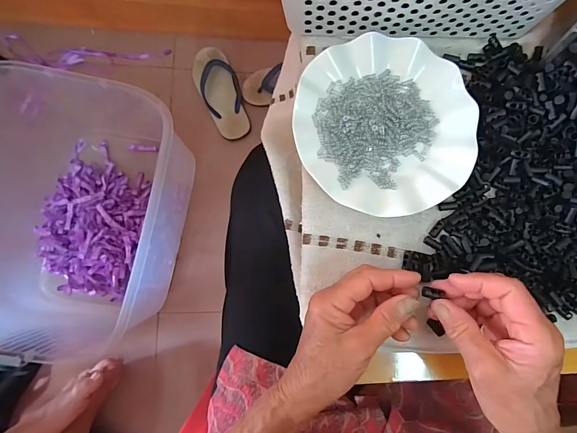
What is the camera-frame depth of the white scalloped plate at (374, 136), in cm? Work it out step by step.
Opposite edges: (292, 124), (478, 124)
True size parallel to the image plane ≈ 19.0 cm
Size in the image = 478 - 292 = 186 px
Focal length ≈ 340 px
Depth = focal length * true size / size in the image = 340 * 19.0 / 186 = 34.7 cm
